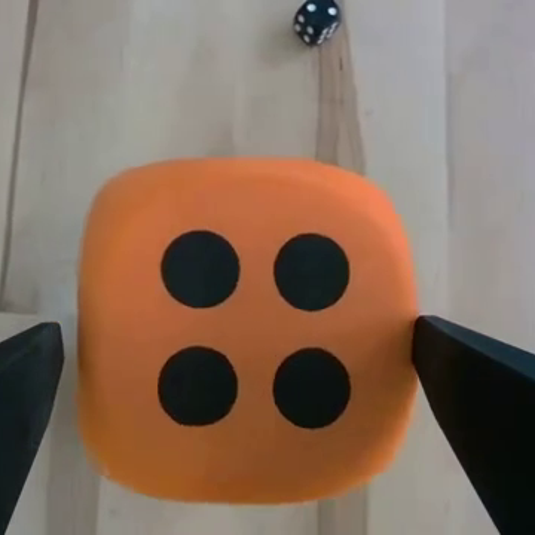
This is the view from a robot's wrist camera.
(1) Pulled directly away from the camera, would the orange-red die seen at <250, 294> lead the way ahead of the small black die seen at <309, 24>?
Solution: no
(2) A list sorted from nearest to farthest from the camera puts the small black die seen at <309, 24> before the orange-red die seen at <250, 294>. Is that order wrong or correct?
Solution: wrong
